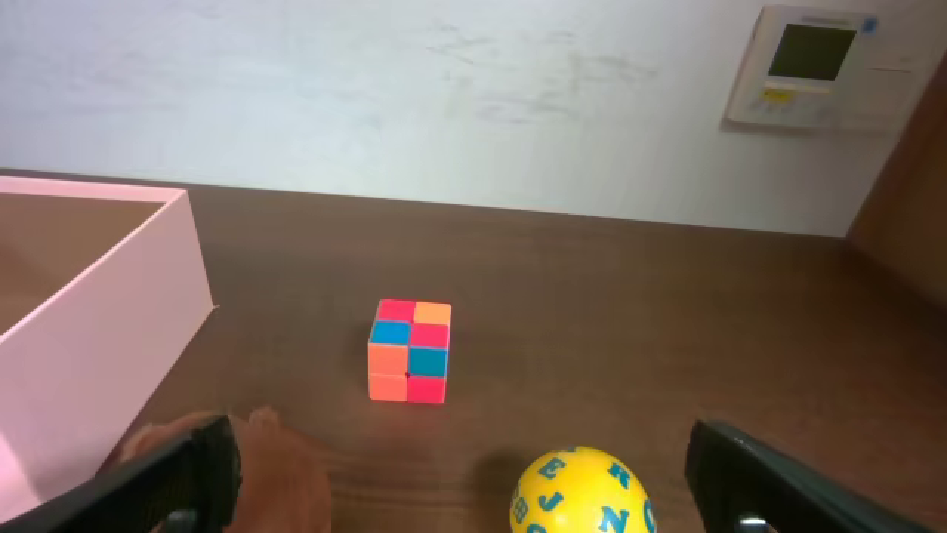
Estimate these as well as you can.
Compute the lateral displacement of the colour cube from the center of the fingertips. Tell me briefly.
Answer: Best guess: 0.040 meters left.
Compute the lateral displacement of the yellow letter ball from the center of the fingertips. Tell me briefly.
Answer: Best guess: 0.048 meters right.
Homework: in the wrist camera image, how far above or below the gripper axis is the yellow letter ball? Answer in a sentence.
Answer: Go 0.104 meters down.
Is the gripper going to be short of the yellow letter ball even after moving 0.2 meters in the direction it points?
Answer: nope
